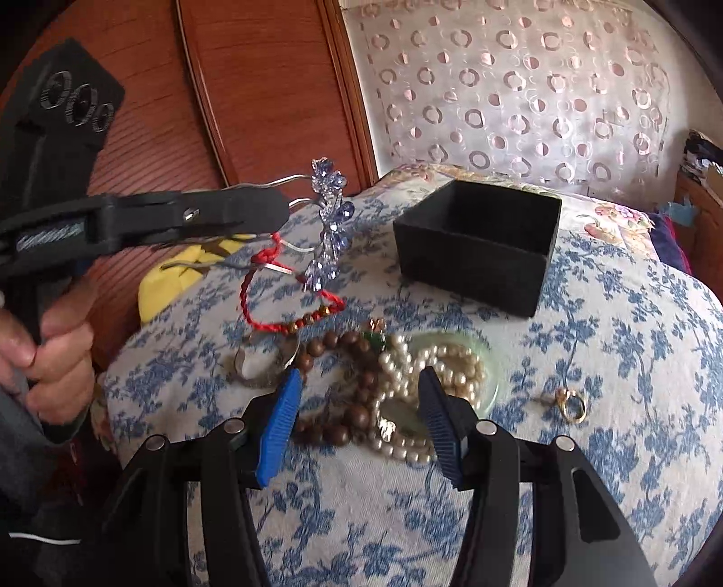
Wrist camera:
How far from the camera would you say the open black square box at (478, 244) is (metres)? 0.179
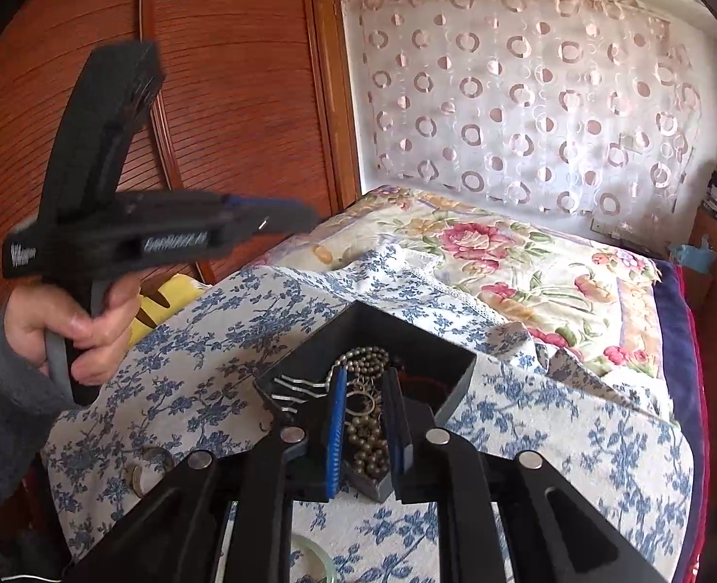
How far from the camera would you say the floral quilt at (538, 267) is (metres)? 0.881
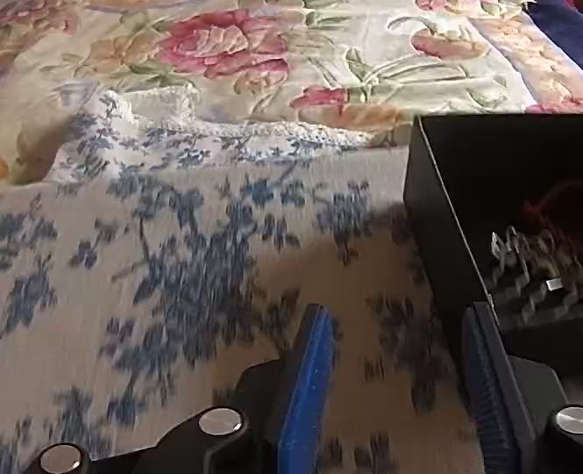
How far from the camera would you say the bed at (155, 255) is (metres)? 0.274
